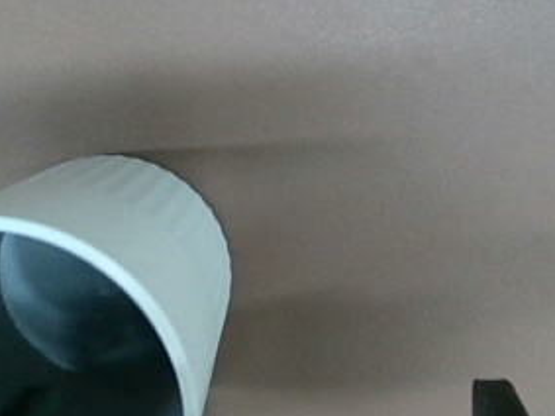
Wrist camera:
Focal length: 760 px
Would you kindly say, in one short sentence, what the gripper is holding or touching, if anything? It isn't clear from this view whether the gripper is holding or touching anything.
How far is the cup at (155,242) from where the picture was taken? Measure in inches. 7.2
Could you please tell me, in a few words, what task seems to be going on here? Possibly approaching or handling a cup
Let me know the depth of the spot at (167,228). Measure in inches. 7.7
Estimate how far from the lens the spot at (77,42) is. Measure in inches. 9.1
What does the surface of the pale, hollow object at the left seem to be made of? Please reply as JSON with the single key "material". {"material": "plastic"}
